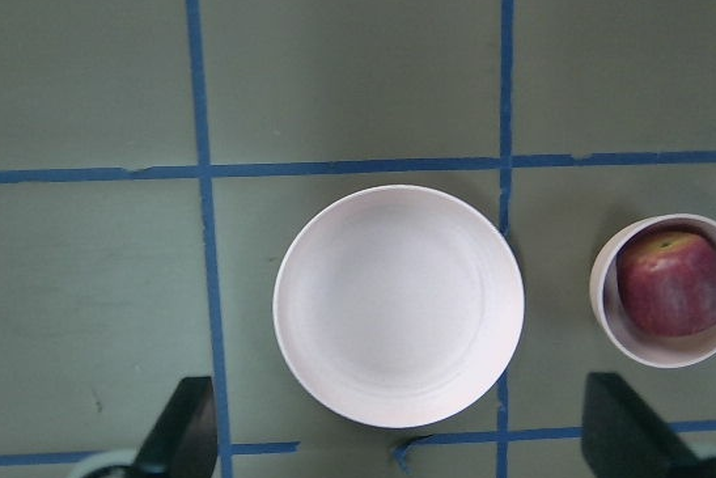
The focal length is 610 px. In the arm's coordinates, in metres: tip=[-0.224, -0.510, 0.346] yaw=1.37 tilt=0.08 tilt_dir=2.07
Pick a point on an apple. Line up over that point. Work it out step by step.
Apple: at (673, 283)
Where the gripper would land: (352, 227)
Gap right in the image ≈ 0.234 m
Gap up in the image ≈ -0.041 m
Image right, in the arm's axes = (cos(yaw), sin(yaw)) = (cos(1.37), sin(1.37)) = (0.199, 0.980)
Image up, in the arm's axes = (-sin(yaw), cos(yaw)) = (-0.980, 0.199)
Move = gap right * image right + gap up * image up = 0.234 * (0.199, 0.980) + (-0.041) * (-0.980, 0.199) = (0.087, 0.221) m
Target = tip + move = (-0.224, -0.510) + (0.087, 0.221) = (-0.137, -0.289) m
Length of the move = sqrt(0.087^2 + 0.221^2) = 0.238 m
Lined up to begin with (within 0.02 m)? 0.238 >= 0.02, so no
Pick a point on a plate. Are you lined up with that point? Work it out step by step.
Plate: at (398, 308)
Where the gripper would land: (352, 227)
Gap right in the image ≈ 0.037 m
Gap up in the image ≈ -0.069 m
Image right, in the arm's axes = (cos(yaw), sin(yaw)) = (cos(1.37), sin(1.37)) = (0.199, 0.980)
Image up, in the arm's axes = (-sin(yaw), cos(yaw)) = (-0.980, 0.199)
Move = gap right * image right + gap up * image up = 0.037 * (0.199, 0.980) + (-0.069) * (-0.980, 0.199) = (0.075, 0.023) m
Target = tip + move = (-0.224, -0.510) + (0.075, 0.023) = (-0.149, -0.487) m
Length of the move = sqrt(0.075^2 + 0.023^2) = 0.078 m
Lined up (within 0.02 m)? 0.078 >= 0.02, so no
